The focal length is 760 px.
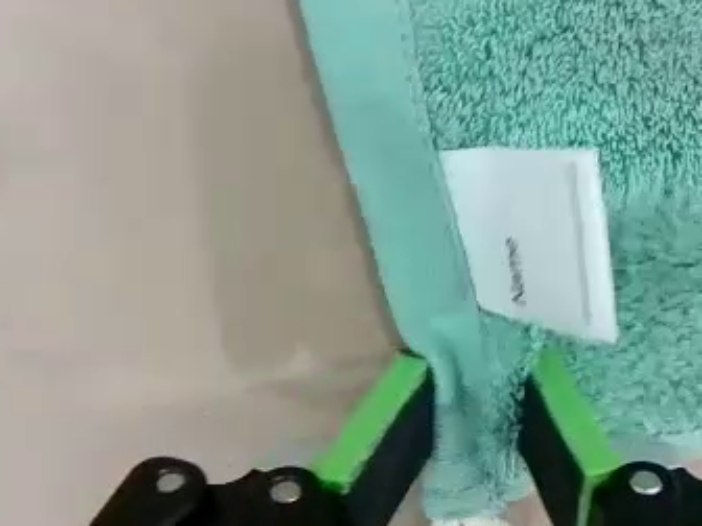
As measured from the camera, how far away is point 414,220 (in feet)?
0.443

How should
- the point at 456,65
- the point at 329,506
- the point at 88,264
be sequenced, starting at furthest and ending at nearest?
the point at 88,264 > the point at 456,65 > the point at 329,506

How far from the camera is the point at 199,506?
102 millimetres

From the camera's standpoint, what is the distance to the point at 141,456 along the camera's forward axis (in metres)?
0.162

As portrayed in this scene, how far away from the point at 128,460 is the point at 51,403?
21mm

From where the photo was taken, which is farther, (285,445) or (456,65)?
(285,445)

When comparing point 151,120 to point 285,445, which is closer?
point 151,120

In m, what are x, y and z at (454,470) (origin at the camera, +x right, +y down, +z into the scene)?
(0.021, 0.043, 0.152)

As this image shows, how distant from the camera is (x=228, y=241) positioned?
14.0cm

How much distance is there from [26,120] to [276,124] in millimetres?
48

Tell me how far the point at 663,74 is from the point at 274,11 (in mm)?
69

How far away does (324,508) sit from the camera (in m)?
0.101

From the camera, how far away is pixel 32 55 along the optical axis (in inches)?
5.00

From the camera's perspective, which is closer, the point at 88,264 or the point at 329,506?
the point at 329,506

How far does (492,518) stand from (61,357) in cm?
9.8

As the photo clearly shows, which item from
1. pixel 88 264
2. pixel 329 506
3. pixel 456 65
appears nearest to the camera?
pixel 329 506

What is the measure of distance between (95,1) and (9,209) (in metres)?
0.045

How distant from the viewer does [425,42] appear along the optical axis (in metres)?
0.122

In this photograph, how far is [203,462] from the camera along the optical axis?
0.532 feet

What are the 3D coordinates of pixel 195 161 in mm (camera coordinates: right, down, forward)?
(-28, -18, 134)

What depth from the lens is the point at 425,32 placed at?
12.2 cm

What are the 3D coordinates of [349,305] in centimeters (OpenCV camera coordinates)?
(0.0, 0.8, 14.5)

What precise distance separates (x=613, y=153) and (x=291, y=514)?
0.083 m
